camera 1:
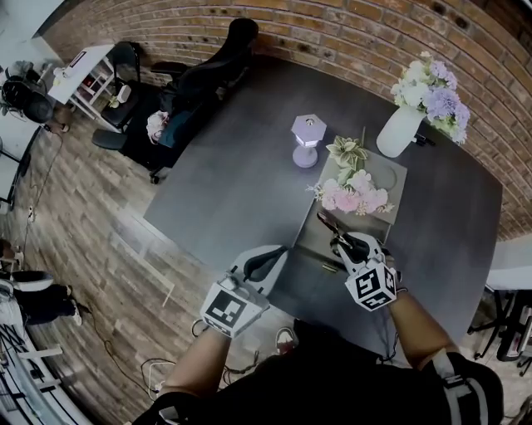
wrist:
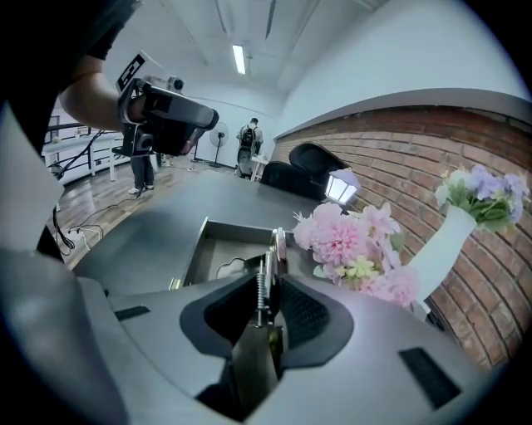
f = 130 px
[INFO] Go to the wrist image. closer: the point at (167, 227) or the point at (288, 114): the point at (167, 227)
